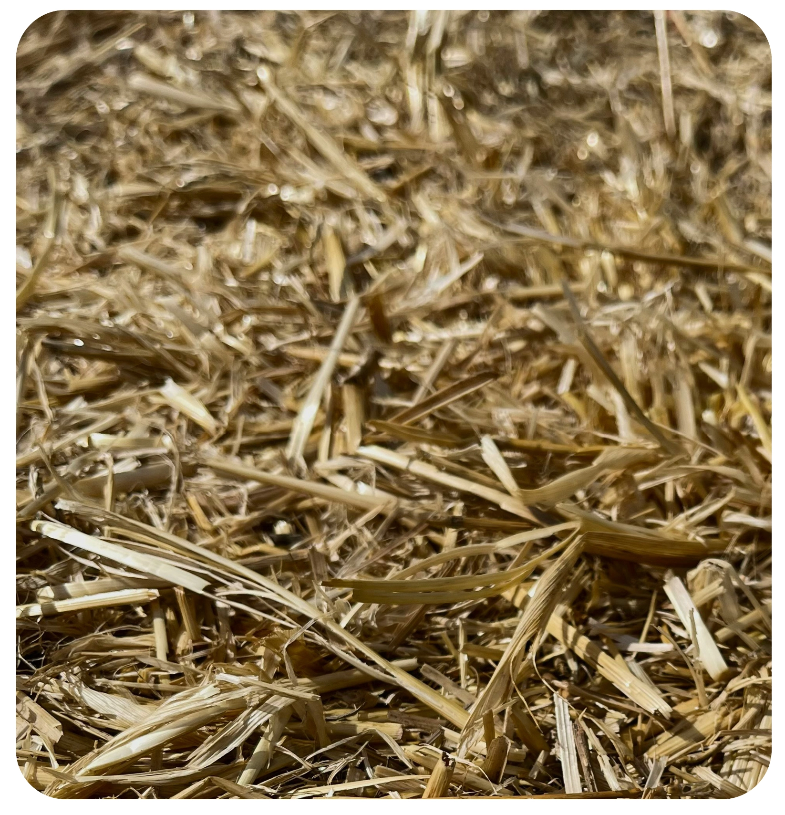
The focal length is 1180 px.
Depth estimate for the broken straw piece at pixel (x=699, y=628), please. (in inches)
From the viewpoint of this photo, the broken straw piece at pixel (x=699, y=628) is 11.5 in away.
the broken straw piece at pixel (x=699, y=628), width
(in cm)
The width of the broken straw piece at pixel (x=699, y=628) is 0.5 cm.
